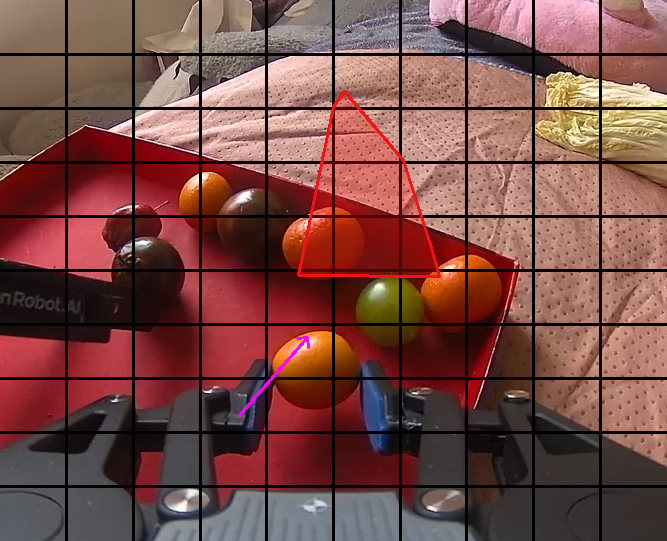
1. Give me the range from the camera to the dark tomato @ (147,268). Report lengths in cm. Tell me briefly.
Close to 19.0 cm.
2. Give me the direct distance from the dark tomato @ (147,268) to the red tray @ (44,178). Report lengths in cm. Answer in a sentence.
They're about 18.1 cm apart.
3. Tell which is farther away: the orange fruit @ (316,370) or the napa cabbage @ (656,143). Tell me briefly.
The napa cabbage.
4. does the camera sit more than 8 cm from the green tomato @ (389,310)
yes
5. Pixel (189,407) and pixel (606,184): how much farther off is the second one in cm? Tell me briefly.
18.6 cm, approximately.
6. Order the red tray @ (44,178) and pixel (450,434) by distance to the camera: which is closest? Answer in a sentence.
Pixel (450,434) is closer.
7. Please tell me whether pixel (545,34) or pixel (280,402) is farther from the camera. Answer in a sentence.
That would be pixel (545,34).
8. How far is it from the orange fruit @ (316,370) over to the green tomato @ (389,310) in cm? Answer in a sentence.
My estimate is 6.3 cm.
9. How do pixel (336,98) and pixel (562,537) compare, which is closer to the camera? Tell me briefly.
Going with pixel (562,537).
